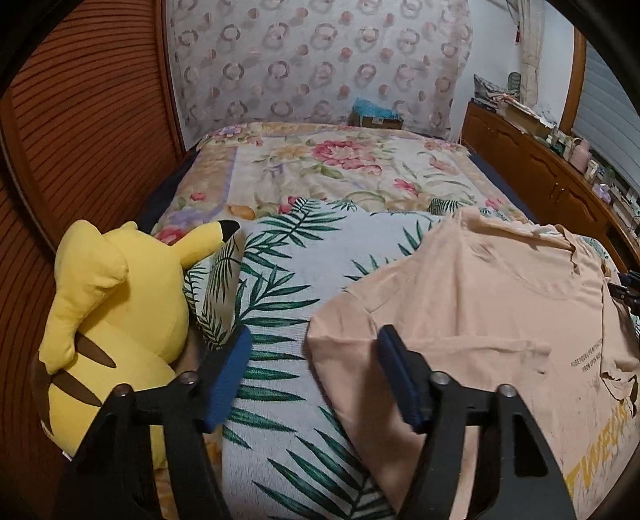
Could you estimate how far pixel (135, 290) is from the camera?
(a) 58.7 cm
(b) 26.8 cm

(b)

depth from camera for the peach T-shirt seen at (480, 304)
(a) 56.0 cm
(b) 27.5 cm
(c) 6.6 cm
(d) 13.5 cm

(d)

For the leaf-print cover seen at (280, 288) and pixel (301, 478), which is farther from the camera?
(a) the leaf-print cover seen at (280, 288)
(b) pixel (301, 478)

(a)

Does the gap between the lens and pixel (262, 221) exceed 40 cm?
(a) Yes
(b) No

(b)

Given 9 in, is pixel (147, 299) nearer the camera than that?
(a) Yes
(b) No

(b)

